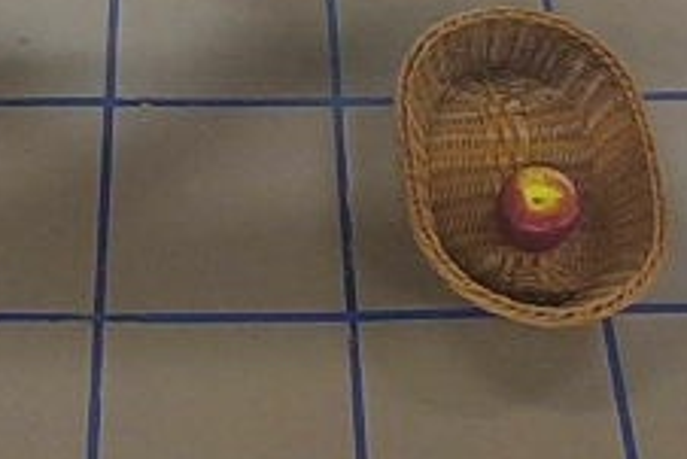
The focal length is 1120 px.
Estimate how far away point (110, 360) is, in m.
1.042
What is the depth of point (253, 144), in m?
1.154
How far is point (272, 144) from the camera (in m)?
1.155
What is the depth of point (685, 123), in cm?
116.1
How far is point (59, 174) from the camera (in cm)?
113.7
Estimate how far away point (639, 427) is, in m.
1.005
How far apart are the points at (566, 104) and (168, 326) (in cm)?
46.8
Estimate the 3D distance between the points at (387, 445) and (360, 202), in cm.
24.4
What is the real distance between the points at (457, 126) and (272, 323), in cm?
28.3
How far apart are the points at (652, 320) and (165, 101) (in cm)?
52.5
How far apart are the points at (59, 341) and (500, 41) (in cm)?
54.6
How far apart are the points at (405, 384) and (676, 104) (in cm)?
42.8
